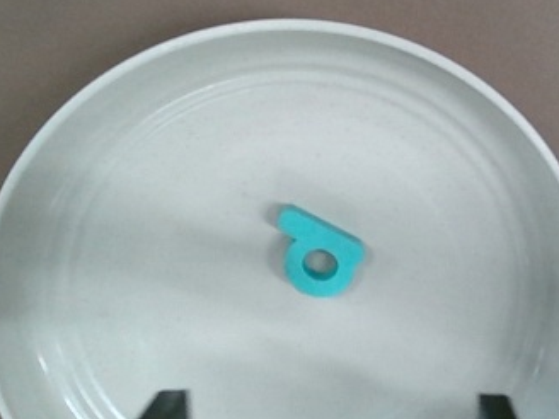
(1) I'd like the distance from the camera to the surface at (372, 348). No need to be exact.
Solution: 24 centimeters
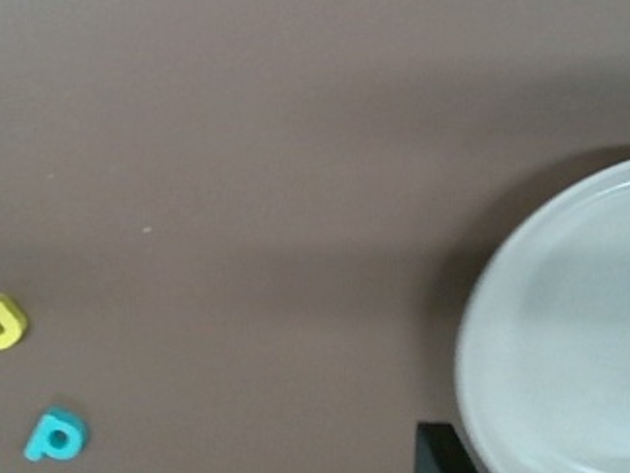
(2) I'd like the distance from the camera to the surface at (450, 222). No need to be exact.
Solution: 35 centimeters
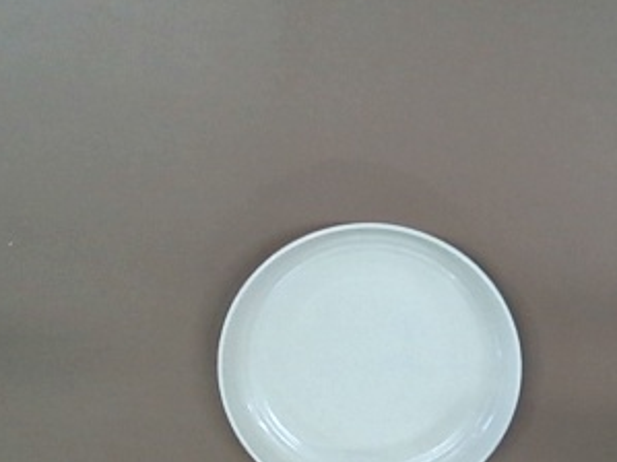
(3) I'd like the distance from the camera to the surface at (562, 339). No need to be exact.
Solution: 52 centimeters
